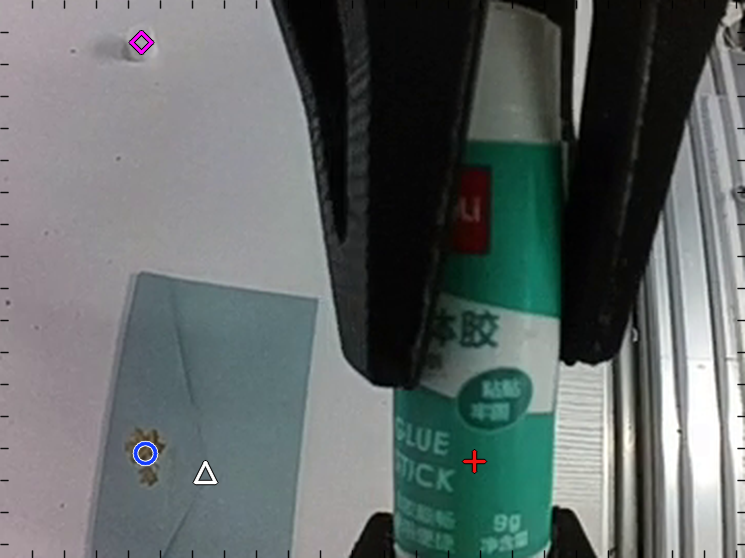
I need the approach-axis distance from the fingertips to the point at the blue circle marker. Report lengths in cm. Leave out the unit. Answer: 18.1
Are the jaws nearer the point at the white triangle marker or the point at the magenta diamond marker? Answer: point at the white triangle marker
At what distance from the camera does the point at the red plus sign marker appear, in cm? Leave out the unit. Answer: 7.0
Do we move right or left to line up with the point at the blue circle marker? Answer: left
